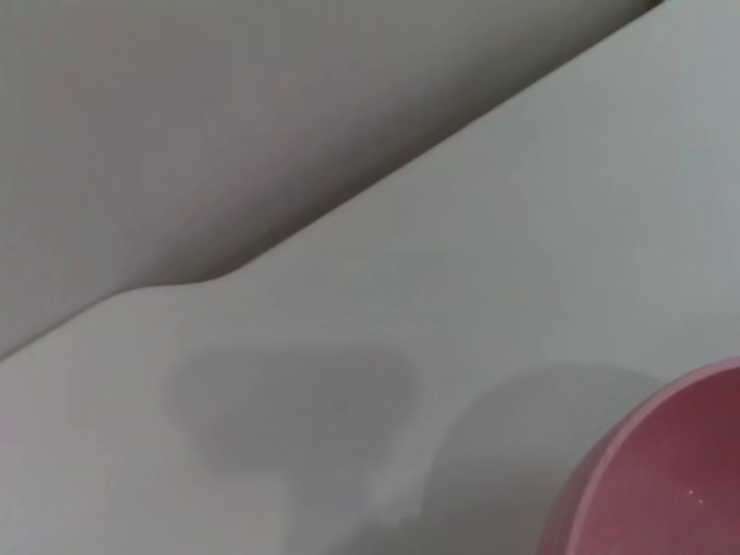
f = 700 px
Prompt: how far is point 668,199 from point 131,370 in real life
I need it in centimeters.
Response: 26cm

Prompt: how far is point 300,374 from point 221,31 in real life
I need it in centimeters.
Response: 14cm

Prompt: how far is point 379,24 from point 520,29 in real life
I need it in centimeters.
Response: 10cm

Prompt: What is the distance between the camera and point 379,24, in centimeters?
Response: 31cm

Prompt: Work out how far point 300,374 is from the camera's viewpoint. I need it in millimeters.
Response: 306mm

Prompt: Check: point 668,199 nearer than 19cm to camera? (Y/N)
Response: N

